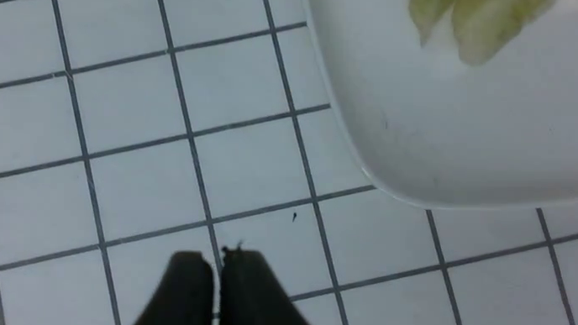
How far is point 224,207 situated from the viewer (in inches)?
13.01

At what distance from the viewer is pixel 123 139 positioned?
0.328 metres

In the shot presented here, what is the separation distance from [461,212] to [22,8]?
21.6 cm

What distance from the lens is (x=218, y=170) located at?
1.090 feet

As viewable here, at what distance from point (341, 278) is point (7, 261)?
5.63 inches

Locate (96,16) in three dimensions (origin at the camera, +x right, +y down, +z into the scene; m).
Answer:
(-0.087, -0.066, 0.334)

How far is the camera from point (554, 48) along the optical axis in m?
0.353

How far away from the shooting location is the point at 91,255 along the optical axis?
32.0 centimetres

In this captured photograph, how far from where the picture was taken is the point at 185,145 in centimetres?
33.2

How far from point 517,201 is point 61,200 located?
7.53 inches

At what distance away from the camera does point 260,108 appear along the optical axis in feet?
1.110

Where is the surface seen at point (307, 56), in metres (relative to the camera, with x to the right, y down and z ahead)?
(0.009, -0.048, 0.345)

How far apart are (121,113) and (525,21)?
18.1cm

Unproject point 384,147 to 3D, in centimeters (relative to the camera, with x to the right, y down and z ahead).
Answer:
(4.0, -0.7, 32.6)

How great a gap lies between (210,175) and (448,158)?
103mm

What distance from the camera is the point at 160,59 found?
336 mm

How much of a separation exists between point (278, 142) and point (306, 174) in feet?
0.061

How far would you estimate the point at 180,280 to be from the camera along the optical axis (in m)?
0.103
